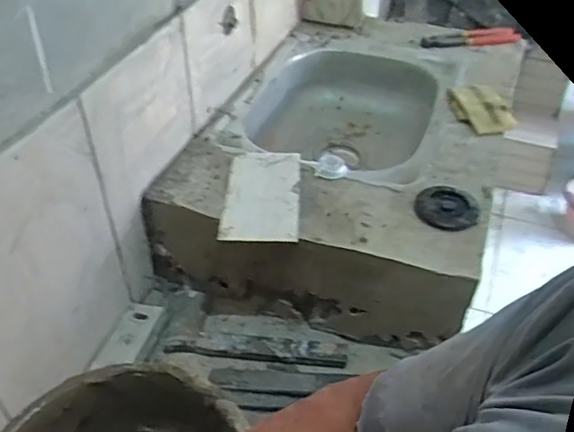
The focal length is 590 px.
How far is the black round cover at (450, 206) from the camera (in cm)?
85.2
